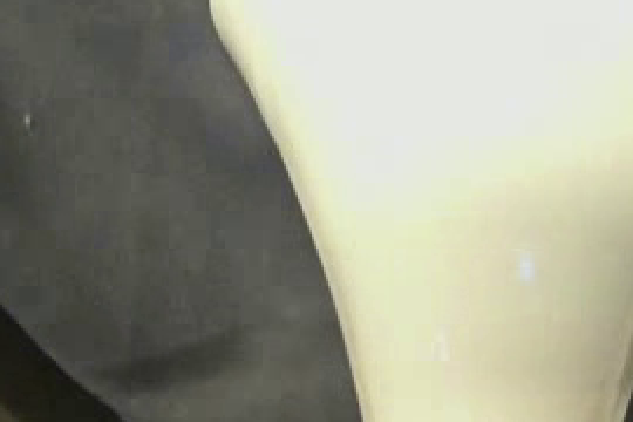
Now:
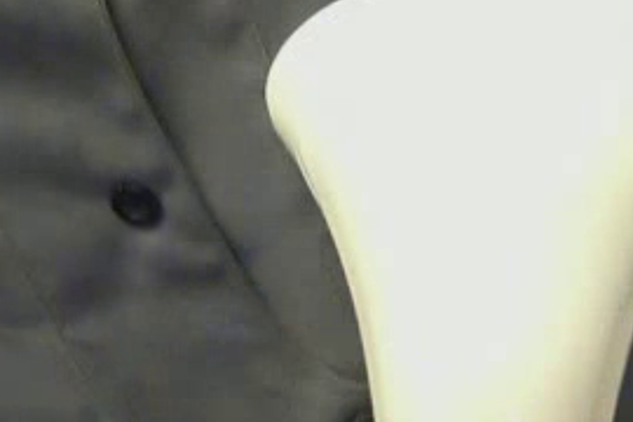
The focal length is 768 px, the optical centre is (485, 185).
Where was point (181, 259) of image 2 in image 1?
out of view
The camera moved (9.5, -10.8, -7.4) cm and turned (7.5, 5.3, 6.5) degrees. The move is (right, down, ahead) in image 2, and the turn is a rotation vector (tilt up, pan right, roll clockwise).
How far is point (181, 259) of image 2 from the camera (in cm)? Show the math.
Same point in image 1: out of view, so can't triangulate
Depth ≈ 21.0 cm
